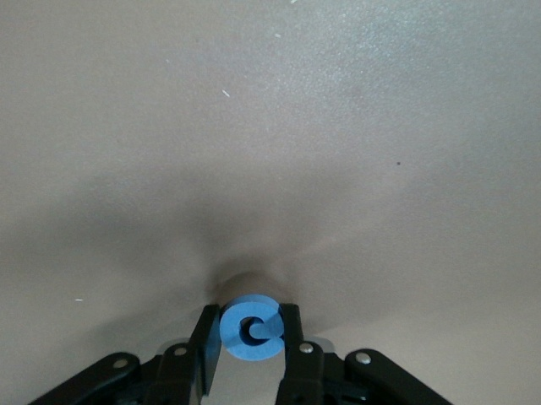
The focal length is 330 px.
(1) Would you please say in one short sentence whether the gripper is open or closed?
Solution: The gripper is closed on the blue object.
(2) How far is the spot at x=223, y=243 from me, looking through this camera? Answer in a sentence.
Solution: The camera's distance to the spot at x=223, y=243 comes out to 15.2cm.
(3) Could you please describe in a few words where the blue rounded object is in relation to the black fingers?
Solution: Between the two black fingertips
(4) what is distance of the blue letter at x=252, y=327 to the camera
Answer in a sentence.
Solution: From the viewpoint of this photo, the blue letter at x=252, y=327 is 14.9cm away.
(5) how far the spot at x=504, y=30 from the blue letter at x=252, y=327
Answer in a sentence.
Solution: The distance separating the spot at x=504, y=30 and the blue letter at x=252, y=327 is roughly 16.7cm.
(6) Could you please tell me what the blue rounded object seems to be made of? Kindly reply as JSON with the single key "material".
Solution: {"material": "plastic or foam"}
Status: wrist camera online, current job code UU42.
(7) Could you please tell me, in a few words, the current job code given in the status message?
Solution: Job code UU42
